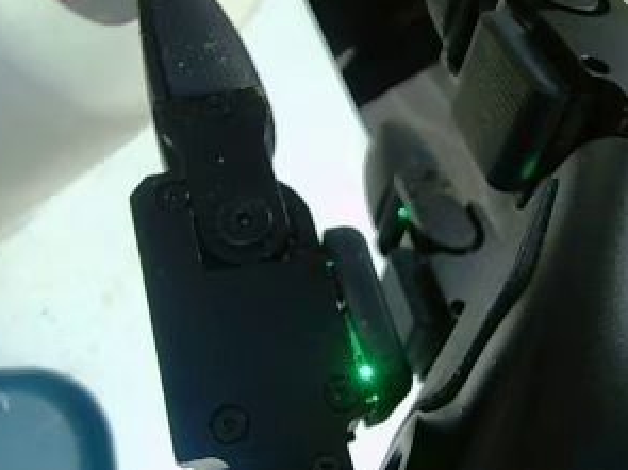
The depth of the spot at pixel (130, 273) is 32.9 cm.
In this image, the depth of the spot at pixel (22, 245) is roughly 29.2 cm.
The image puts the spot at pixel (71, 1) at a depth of 14.2 cm.
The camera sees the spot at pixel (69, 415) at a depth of 27.1 cm.
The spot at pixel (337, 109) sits 56.4 cm from the camera.
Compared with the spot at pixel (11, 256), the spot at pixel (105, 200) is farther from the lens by 4.8 cm.
